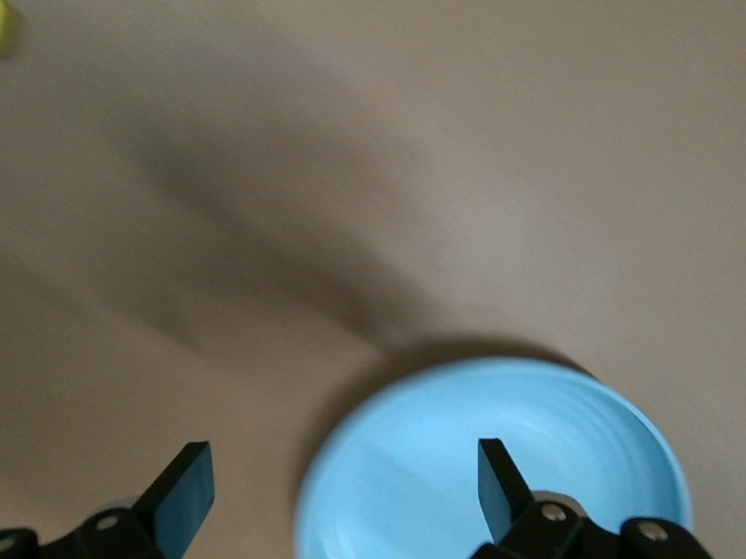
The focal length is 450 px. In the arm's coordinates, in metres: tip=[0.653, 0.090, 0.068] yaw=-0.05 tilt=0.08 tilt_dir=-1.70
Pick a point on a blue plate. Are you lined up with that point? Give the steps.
Blue plate: at (437, 466)
Where the gripper would land: (353, 370)
Gap right in the image ≈ 0.043 m
Gap up in the image ≈ -0.054 m
Image right, in the arm's axes = (cos(yaw), sin(yaw)) = (cos(-0.05), sin(-0.05)) = (0.999, -0.050)
Image up, in the arm's axes = (-sin(yaw), cos(yaw)) = (0.050, 0.999)
Move = gap right * image right + gap up * image up = 0.043 * (0.999, -0.050) + (-0.054) * (0.050, 0.999) = (0.040, -0.056) m
Goal = tip + move = (0.653, 0.090) + (0.040, -0.056) = (0.693, 0.034) m
Length of the move = sqrt(0.040^2 + (-0.056)^2) = 0.069 m
Lined up (within 0.02 m)? 0.069 >= 0.02, so no
